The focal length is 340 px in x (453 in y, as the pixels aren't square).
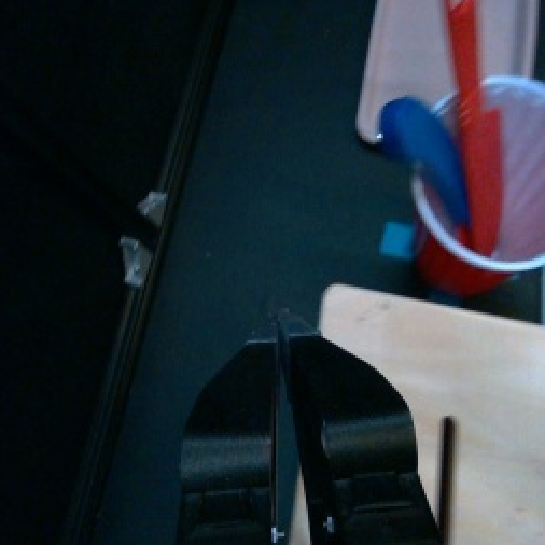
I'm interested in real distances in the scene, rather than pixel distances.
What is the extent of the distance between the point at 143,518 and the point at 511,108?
0.395 m

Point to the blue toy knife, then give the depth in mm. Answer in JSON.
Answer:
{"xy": [425, 145], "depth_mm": 197}

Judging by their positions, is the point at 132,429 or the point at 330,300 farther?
the point at 132,429

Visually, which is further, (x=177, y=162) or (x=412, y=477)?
(x=177, y=162)

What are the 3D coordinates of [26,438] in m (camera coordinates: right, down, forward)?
(-0.203, 0.103, 0.274)

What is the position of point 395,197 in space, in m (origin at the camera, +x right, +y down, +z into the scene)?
(0.124, -0.057, 0.339)

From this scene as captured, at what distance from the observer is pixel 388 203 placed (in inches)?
13.32

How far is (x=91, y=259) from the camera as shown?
0.307 m

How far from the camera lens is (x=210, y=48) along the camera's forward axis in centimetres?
41.8

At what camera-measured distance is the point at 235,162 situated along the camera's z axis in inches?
15.16

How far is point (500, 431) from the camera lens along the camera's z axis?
0.606 feet

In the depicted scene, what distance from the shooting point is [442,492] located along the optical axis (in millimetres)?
183

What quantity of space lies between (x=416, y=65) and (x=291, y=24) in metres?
0.156

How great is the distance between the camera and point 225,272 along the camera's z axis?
35.6 centimetres

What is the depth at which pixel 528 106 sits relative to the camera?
22.2cm

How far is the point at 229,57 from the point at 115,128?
7.07 inches

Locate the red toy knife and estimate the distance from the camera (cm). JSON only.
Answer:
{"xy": [477, 117], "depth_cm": 20.6}

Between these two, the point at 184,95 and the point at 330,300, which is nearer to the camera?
the point at 330,300

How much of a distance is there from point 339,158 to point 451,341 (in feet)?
0.673
